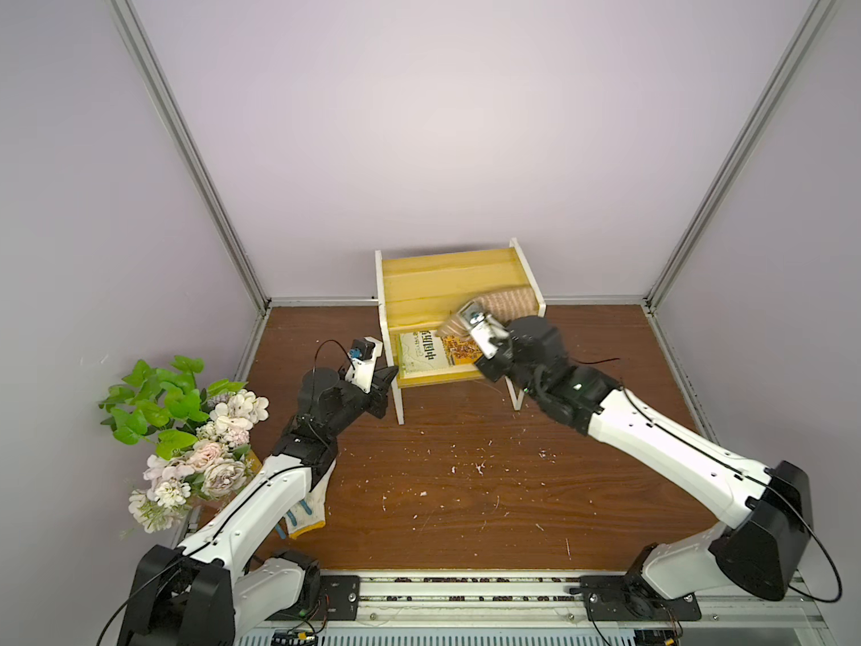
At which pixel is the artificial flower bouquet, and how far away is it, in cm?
(201, 424), 66.2 cm
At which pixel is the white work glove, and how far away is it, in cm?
(310, 514), 84.0 cm
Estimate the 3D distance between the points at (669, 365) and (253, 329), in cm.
120.4
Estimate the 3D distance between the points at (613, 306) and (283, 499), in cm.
106.3
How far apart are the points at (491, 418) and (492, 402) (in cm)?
4.8
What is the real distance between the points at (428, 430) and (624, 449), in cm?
52.0
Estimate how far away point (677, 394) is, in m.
1.075
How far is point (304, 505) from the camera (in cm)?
85.1
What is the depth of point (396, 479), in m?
0.898
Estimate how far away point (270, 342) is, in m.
1.168
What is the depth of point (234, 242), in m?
1.081
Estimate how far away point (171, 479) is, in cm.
59.2
